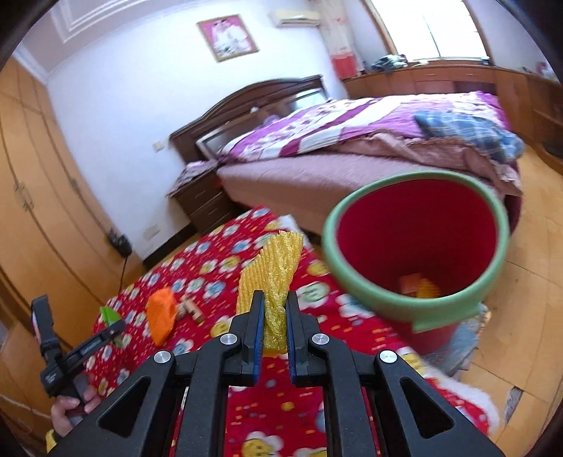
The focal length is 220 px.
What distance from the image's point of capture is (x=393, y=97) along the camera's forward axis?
1.428 meters

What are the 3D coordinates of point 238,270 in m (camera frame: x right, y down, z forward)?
(-0.060, 0.047, 0.334)

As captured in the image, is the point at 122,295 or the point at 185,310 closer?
the point at 185,310

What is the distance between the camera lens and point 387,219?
13.35 inches

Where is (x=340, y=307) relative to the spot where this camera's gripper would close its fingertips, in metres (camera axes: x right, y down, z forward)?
(0.061, 0.030, 0.073)

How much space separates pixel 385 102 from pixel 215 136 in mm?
1556

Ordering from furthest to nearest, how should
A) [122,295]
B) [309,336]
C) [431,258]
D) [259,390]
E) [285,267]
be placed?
[122,295] > [431,258] > [259,390] > [285,267] > [309,336]

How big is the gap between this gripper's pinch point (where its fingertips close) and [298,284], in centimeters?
12.7

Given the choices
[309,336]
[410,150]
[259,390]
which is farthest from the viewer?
[410,150]

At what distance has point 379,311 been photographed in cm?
18.5

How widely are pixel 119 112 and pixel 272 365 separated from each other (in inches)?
90.24

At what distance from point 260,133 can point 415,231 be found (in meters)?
1.690

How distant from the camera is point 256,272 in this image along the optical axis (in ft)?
0.442

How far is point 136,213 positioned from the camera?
174.4 cm

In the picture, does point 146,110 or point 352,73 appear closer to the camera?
point 146,110

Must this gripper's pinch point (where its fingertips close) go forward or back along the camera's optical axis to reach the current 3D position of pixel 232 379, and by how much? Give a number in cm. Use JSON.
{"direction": "back", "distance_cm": 6.7}

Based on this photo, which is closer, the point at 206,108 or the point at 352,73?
the point at 206,108

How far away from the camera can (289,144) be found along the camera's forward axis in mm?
1199

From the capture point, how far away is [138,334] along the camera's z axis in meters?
0.309

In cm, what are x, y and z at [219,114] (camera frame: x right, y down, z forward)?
(-57.6, -126.0, 186.6)

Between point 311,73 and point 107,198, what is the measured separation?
286.3cm

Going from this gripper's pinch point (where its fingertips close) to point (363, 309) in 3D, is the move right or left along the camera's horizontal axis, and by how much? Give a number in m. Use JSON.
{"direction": "right", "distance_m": 0.083}

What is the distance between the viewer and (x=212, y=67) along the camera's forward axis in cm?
167.4

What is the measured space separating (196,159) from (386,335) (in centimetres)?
212.8

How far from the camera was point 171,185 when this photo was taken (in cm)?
186.5

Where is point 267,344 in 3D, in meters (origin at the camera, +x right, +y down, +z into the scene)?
(-0.004, 0.051, 0.098)

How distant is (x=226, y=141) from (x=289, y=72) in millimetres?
1332
